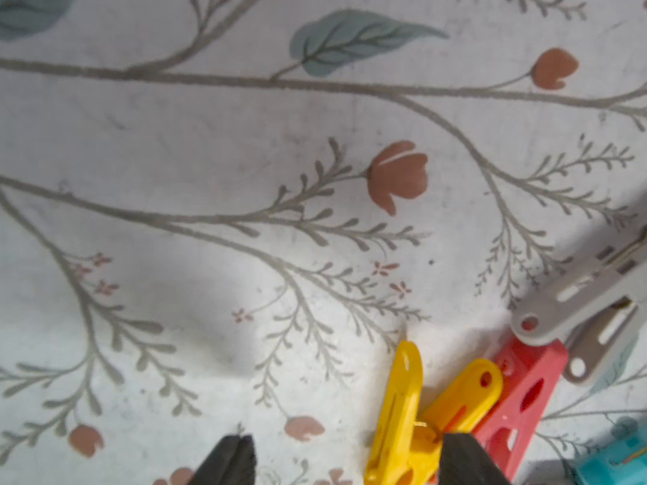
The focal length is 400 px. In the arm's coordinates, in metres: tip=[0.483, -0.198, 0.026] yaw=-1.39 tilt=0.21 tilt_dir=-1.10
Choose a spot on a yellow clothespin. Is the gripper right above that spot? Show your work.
Yellow clothespin: pixel (407, 442)
Where the gripper would land: (340, 376)
Offset right in the picture ≈ 0.015 m
Offset up in the picture ≈ -0.011 m
Picture right, in the arm's axes = (cos(yaw), sin(yaw)) = (cos(-1.39), sin(-1.39)) = (0.180, -0.984)
Picture up, in the arm's axes = (-sin(yaw), cos(yaw)) = (0.984, 0.180)
Move = offset right × picture right + offset up × picture up = 0.015 × (0.180, -0.984) + (-0.011) × (0.984, 0.180) = (-0.008, -0.017) m
Target = tip + move = (0.483, -0.198) + (-0.008, -0.017) = (0.475, -0.215) m
Distance to move = √((-0.008)² + (-0.017)²) = 0.019 m
Lined up (within 0.02 m)? 0.019 < 0.02, so yes
